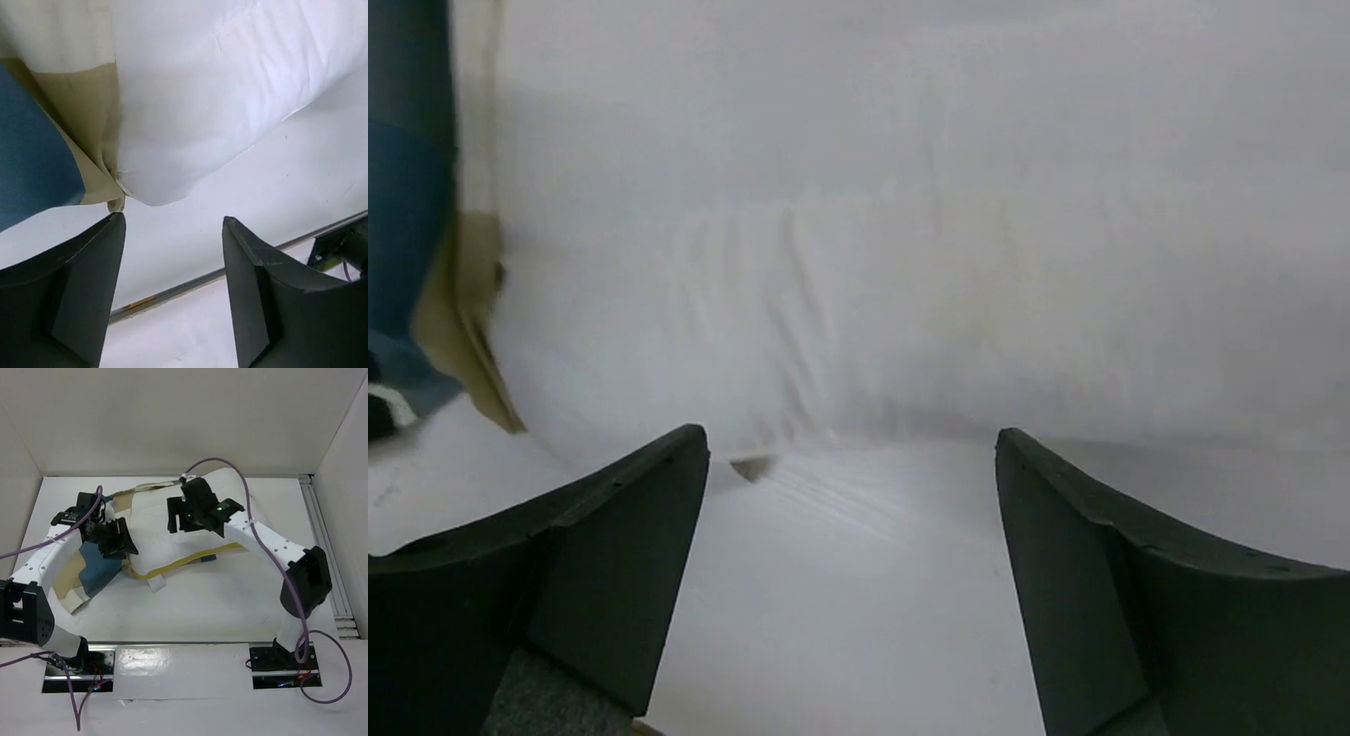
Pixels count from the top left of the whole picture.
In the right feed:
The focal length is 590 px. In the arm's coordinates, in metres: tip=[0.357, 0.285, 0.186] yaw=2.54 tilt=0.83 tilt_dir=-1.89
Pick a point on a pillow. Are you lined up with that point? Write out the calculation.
Pillow: pixel (905, 261)
Going straight down, the gripper lands at: (941, 387)
Error right in the image ~ -0.015 m
Error up in the image ~ 0.054 m
Image right, in the arm's axes = (cos(yaw), sin(yaw)) = (cos(2.54), sin(2.54)) = (-0.824, 0.566)
Image up, in the arm's axes = (-sin(yaw), cos(yaw)) = (-0.566, -0.824)
Move = error right * image right + error up * image up = -0.015 * (-0.824, 0.566) + 0.054 * (-0.566, -0.824) = (-0.018, -0.053) m
Target = tip + move = (0.357, 0.285) + (-0.018, -0.053) = (0.339, 0.232) m
Distance to move = sqrt((-0.018)**2 + (-0.053)**2) = 0.056 m
Lined up (within 0.02 m)? 0.056 >= 0.02, so no
